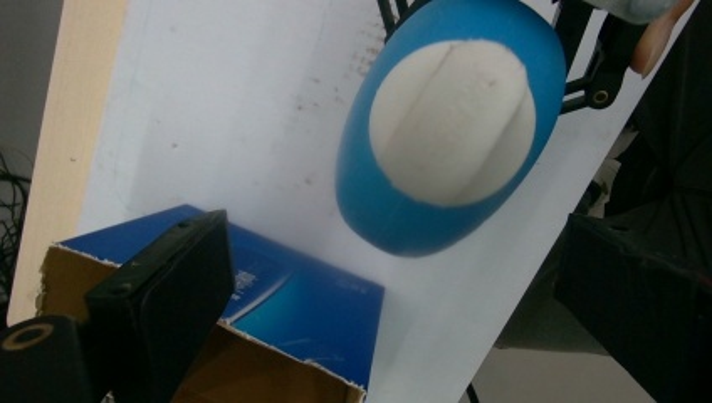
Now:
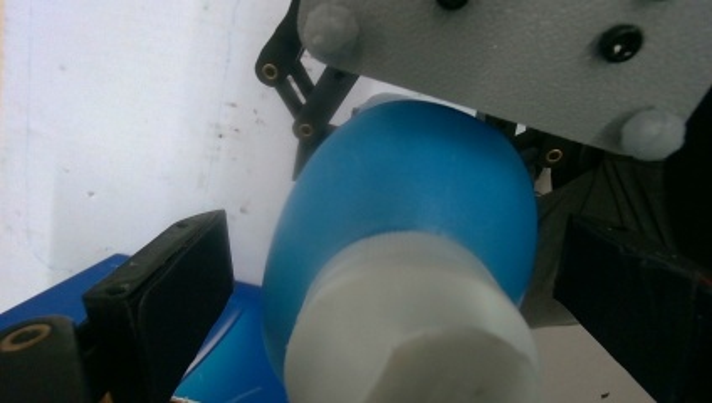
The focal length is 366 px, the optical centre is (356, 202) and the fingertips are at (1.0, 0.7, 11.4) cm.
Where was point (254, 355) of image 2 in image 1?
[302, 312]
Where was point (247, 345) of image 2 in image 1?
[297, 302]
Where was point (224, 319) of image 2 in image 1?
[277, 276]
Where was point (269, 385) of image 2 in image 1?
[319, 339]
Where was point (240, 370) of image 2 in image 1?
[292, 320]
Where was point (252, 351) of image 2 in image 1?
[301, 309]
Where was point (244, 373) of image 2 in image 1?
[295, 324]
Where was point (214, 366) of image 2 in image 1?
[268, 312]
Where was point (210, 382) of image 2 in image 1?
[266, 323]
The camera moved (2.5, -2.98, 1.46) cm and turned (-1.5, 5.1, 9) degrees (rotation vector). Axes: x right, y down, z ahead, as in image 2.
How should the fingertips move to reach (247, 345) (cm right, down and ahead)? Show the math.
Same point in image 1: (297, 302)
Lens distortion: small
Without the rotation = (297, 302) rotated by (1.5, -5.1, -9) degrees = (280, 304)
Disparity in y = 304 - 345 = -41 px
Pixels from centre = 304 - 202 = 102 px
Depth = (focal length · move down - pixels from centre · move ahead) / disparity = (366 · (-2.98) - 102 · 1.46) / (-41) = (-1090.68 - 148.92) / (-41) = -1239.6 / (-41) = 30.2 cm
Right of the camera = (x - centre x) · depth / focal length = (247 - 356) · 30.2 / 366 = -9.0 cm
Down from the camera = (y - centre y) · depth / focal length = (345 - 202) · 30.2 / 366 = 11.8 cm
Offset = (right, down, depth) - fingertips = (-9.0, 11.8, 30.2) - (1.0, 0.7, 11.4) = (-10.0, 11.1, 18.8) cm
Between the fingers? no
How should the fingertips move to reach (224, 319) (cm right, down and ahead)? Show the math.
Same point in image 1: (277, 276)
Lens distortion: small
Without the rotation = (277, 276) rotated by (1.5, -5.1, -9) degrees = (255, 282)
Disparity in y = 282 - 319 = -37 px
Pixels from centre = 282 - 202 = 80 px
Depth = (focal length · move down - pixels from centre · move ahead) / disparity = (366 · (-2.98) - 80 · 1.46) / (-37) = (-1090.68 - 116.8) / (-37) = -1207.48 / (-37) = 32.6 cm
Right of the camera ≈ -11.9 cm
Down from the camera ≈ 10.6 cm
Offset = (right, down, depth) - fingertips = (-11.9, 10.6, 32.6) - (1.0, 0.7, 11.4) = (-12.9, 9.9, 21.2) cm
Between the fingers? no
